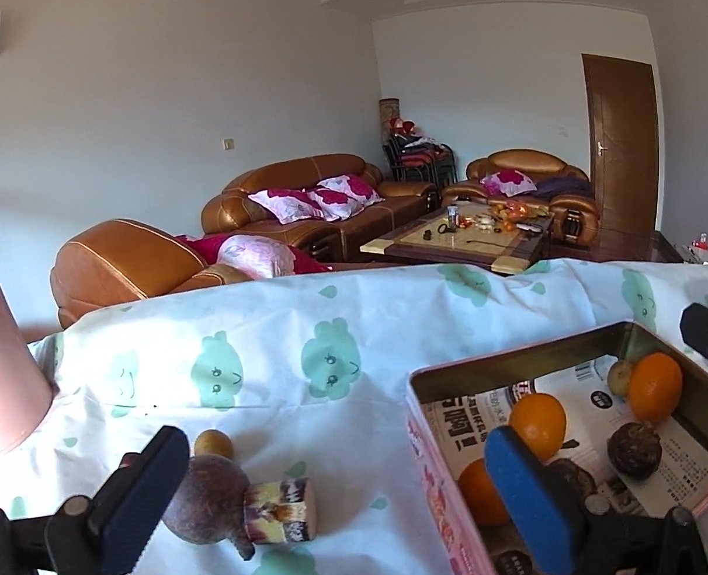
The actual distance between pixel (313, 374) and pixel (201, 35) is close to 3.07 metres.
Pixel (544, 251) is farther from the camera than pixel (313, 374) by 1.60 metres.
The estimated depth of pixel (166, 134) from the camera is 2.13 metres.
In camera coordinates, pixel (201, 35) has a depth of 2.14 metres.
